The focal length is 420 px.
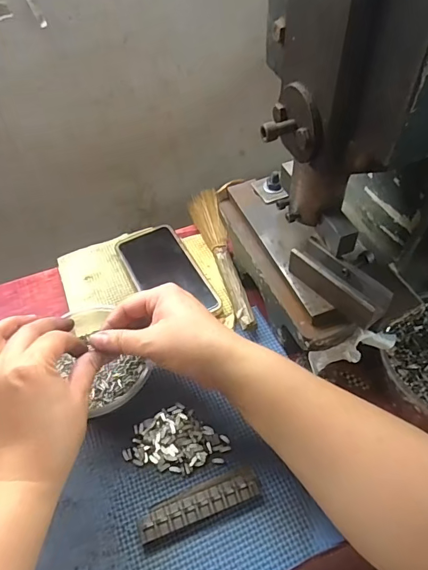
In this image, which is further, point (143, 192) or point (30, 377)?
point (143, 192)

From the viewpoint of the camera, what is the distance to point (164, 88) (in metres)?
0.573

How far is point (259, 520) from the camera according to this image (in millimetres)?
343

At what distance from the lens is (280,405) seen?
310 millimetres

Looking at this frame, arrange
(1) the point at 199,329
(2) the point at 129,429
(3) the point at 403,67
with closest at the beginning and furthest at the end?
(3) the point at 403,67 → (1) the point at 199,329 → (2) the point at 129,429

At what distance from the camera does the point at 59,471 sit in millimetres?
287

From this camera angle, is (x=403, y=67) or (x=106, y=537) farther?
(x=106, y=537)

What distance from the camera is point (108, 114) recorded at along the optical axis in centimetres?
58.4

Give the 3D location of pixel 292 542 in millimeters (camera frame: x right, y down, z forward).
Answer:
(62, 205, 336)

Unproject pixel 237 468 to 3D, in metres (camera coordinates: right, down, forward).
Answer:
(0.020, 0.159, 0.365)

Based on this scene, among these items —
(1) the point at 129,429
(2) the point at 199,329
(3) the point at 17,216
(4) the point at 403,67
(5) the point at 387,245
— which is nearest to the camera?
(4) the point at 403,67

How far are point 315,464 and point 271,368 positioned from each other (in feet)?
0.245

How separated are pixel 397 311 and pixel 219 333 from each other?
175mm

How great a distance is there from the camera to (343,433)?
297 mm

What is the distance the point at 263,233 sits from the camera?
43.7 centimetres

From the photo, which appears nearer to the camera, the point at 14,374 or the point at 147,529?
the point at 14,374

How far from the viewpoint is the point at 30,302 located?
503 millimetres

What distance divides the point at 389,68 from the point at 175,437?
0.325 metres

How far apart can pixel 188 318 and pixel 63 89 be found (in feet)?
1.300

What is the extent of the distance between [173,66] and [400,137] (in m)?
0.400

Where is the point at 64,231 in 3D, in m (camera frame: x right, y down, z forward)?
(-0.248, -0.089, 0.699)

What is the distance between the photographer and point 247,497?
0.342 m

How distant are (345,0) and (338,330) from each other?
245mm
